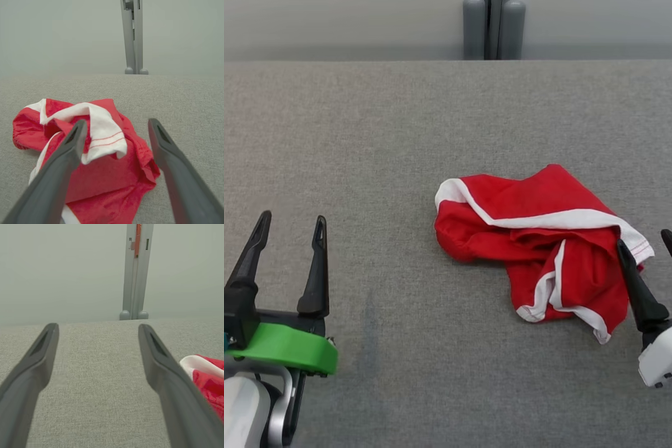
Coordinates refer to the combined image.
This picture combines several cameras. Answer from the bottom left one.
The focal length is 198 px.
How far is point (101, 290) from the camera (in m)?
0.709
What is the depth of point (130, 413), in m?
0.230
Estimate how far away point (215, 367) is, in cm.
22.7
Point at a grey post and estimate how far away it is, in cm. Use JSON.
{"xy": [137, 260], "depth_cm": 66.9}
